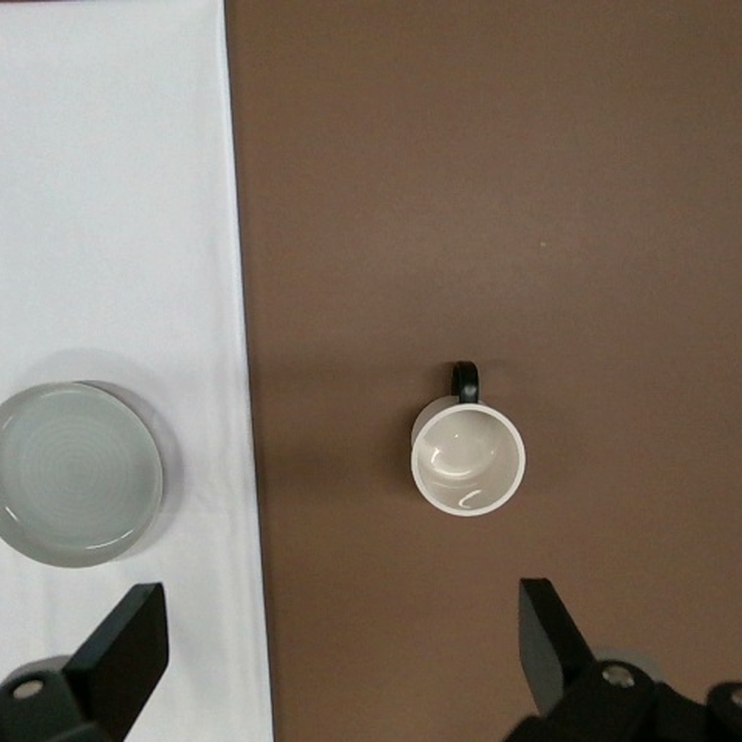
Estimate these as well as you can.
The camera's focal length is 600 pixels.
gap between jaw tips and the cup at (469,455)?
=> The cup at (469,455) is 16.6 inches away.
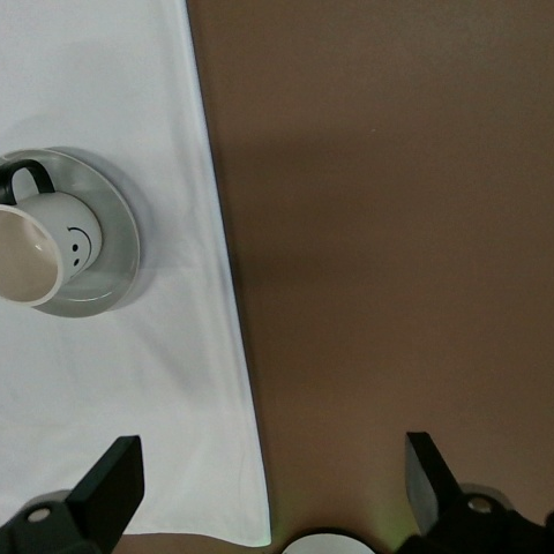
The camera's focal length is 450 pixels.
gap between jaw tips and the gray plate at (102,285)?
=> The gray plate at (102,285) is 15.4 inches away.
